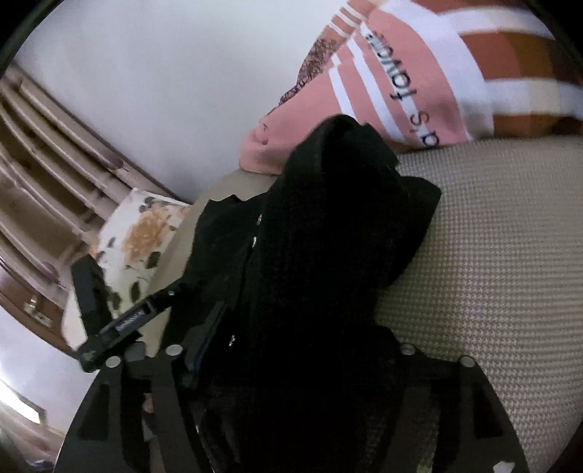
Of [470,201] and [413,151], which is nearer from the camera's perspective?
[470,201]

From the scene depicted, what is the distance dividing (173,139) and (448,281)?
796 millimetres

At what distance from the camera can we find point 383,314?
119 millimetres

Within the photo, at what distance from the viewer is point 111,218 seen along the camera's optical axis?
1.923ft

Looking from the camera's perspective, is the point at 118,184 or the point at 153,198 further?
the point at 118,184

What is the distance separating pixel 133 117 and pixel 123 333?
2.548 ft

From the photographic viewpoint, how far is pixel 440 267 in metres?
0.111

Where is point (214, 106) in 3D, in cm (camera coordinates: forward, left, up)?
(45.0, 19.0, 34.6)

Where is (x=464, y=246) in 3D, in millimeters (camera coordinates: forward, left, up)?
(105, -103, 0)

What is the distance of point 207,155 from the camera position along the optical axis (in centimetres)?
64.4

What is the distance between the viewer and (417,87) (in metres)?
0.111

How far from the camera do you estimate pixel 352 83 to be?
0.483 feet

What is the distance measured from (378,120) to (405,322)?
150mm

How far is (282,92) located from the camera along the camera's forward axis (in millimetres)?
372

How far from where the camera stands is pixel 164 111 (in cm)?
49.5

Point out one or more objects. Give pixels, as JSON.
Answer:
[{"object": "black pants", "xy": [328, 255]}]

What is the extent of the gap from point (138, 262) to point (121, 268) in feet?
0.234

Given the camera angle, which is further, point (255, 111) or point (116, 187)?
point (116, 187)
